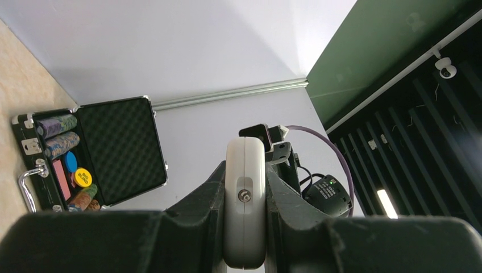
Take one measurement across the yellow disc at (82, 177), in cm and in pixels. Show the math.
True size ≈ 4.8 cm
Endpoints: (82, 168), (82, 186)
Apparent size = 186 - 168 = 18 px
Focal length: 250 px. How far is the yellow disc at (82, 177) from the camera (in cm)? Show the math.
Depth = focal length * true size / apparent size = 250 * 4.8 / 18 = 66.7 cm
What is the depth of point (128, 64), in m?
0.758
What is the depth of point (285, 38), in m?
0.874
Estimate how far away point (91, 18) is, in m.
0.579
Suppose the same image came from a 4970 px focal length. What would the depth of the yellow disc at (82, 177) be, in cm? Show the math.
Depth = focal length * true size / apparent size = 4970 * 4.8 / 18 = 1325.3 cm
